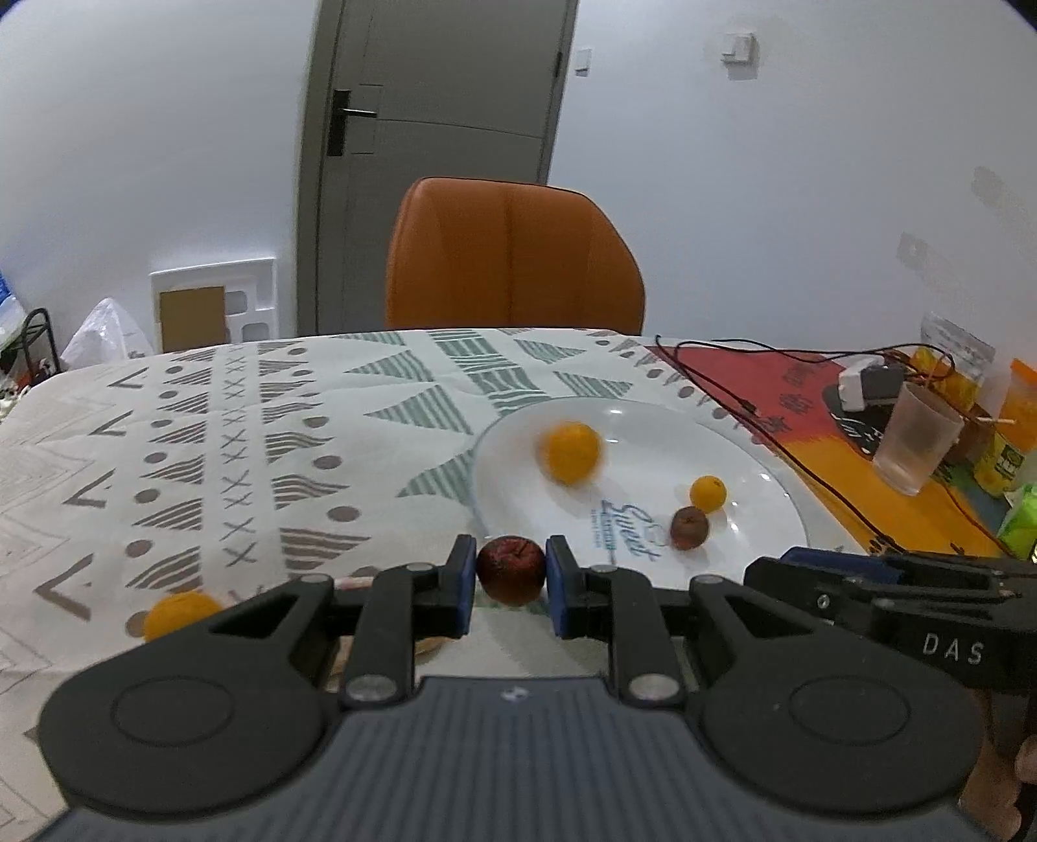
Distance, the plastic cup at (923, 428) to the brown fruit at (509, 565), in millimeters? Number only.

467

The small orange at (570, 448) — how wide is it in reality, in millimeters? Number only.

38

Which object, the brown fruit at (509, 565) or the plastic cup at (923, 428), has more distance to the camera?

plastic cup

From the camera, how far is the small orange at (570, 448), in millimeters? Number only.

293

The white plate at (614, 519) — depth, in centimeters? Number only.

28.9

